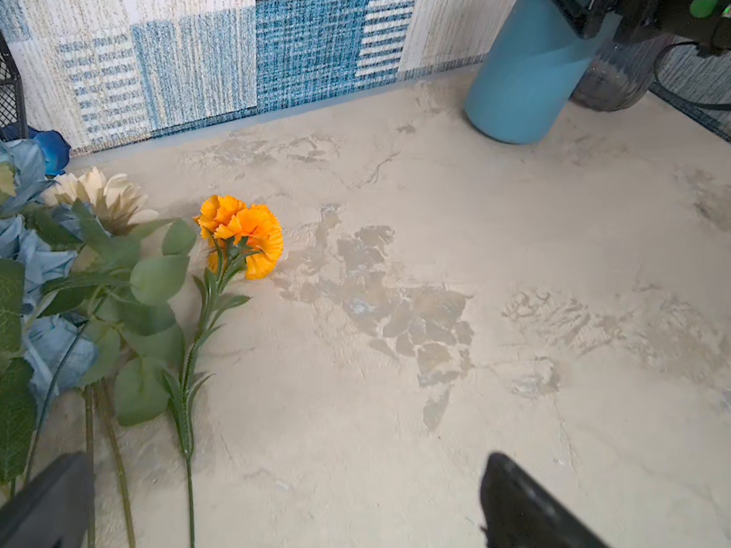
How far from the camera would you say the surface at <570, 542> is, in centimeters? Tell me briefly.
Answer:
Measured from the camera, the surface at <570, 542> is 8.2 centimeters away.
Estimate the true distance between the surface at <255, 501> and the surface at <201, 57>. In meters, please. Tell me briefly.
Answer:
The surface at <201, 57> lies at a distance from the surface at <255, 501> of about 0.391 meters.
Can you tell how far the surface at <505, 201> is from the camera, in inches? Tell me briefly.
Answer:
The distance between the lens and the surface at <505, 201> is 18.2 inches.
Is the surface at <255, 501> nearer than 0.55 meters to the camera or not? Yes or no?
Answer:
yes
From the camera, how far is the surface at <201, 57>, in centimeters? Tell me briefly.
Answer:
From where the picture was taken, the surface at <201, 57> is about 40.3 centimeters away.
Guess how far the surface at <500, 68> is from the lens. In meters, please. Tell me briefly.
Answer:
Looking through the camera, the surface at <500, 68> is about 0.469 meters away.
